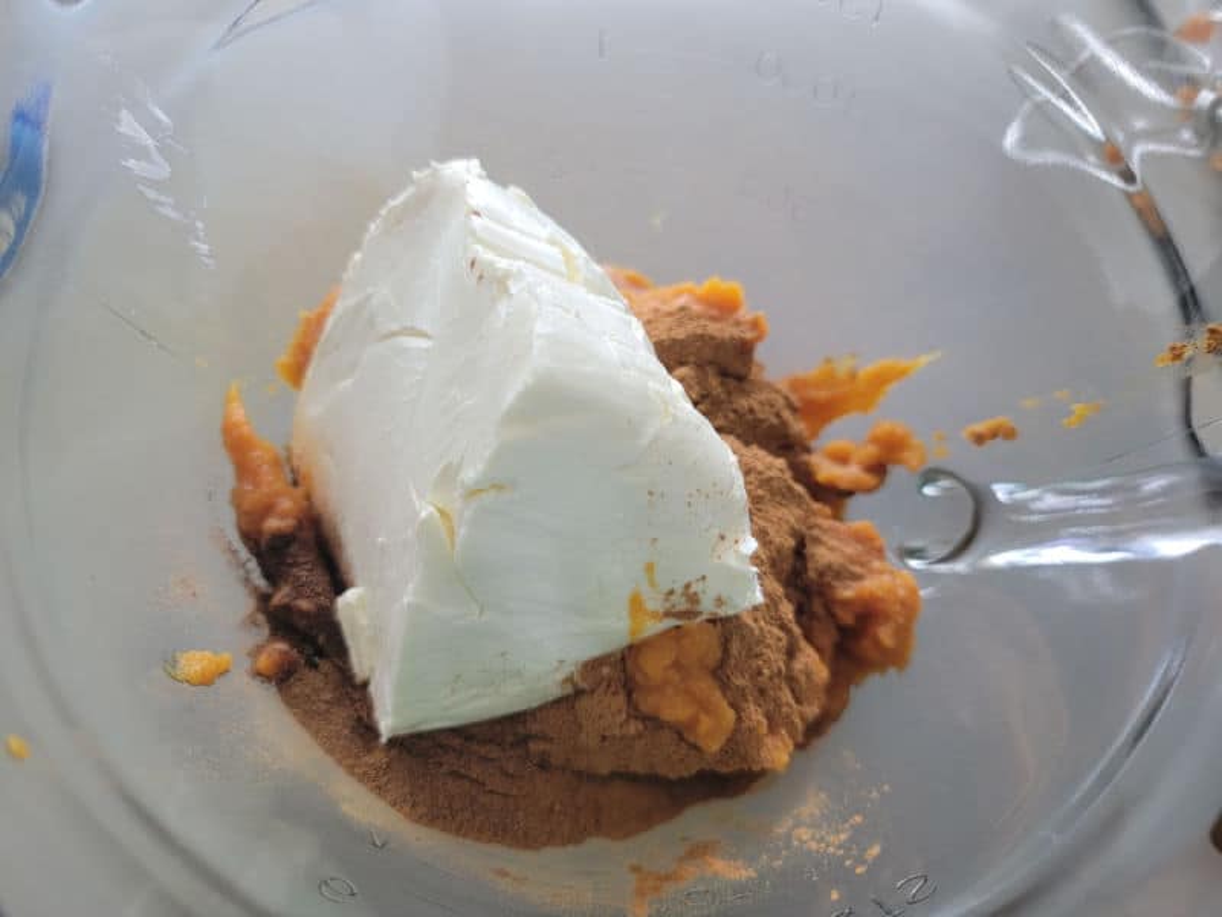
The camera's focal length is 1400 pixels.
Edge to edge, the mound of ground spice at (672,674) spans 4 inches.
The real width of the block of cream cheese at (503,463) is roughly 3 inches.
